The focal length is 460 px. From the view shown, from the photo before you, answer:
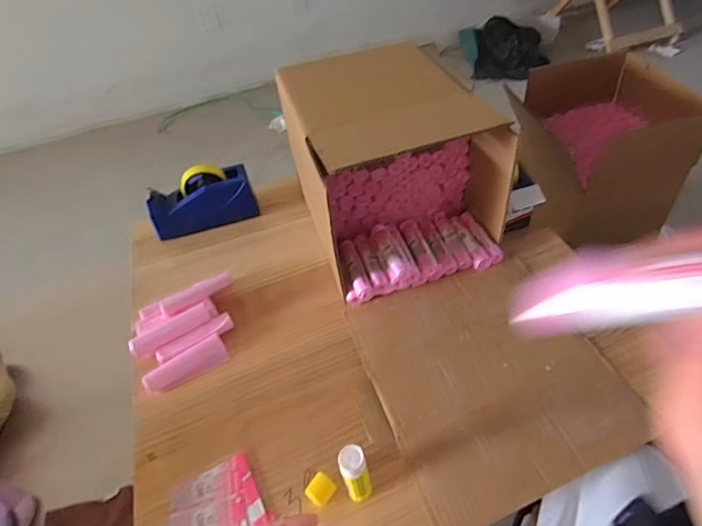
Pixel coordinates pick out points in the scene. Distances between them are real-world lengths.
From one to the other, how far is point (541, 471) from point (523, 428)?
5.5 centimetres

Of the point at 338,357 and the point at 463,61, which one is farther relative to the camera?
the point at 463,61

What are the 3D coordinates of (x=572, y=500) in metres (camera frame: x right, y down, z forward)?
(0.296, 0.316, 0.621)

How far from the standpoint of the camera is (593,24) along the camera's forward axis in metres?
2.272

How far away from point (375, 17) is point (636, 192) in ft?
6.330

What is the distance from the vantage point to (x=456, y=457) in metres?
0.611

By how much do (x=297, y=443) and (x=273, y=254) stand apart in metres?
0.365

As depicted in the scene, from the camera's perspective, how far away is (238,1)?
248.4cm

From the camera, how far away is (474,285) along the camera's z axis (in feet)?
2.616

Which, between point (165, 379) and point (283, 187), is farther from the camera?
point (283, 187)

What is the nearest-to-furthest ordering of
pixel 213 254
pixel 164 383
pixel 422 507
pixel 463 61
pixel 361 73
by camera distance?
pixel 422 507 → pixel 164 383 → pixel 361 73 → pixel 213 254 → pixel 463 61

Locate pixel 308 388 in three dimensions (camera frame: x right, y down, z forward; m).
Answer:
(-0.061, 0.186, 0.712)

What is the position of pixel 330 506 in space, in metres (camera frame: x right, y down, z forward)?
(-0.023, 0.295, 0.590)

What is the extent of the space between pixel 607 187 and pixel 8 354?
1808 millimetres

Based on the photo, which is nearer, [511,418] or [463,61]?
[511,418]

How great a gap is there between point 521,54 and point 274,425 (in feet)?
7.077

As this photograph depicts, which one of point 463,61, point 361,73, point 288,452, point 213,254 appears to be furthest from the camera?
point 463,61

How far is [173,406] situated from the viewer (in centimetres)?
71.4

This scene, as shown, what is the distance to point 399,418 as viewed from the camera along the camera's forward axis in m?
0.657

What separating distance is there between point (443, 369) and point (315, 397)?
19.3 cm

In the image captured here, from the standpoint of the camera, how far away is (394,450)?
0.632 m

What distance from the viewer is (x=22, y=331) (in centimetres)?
158.9

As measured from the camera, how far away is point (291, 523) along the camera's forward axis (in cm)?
36.0
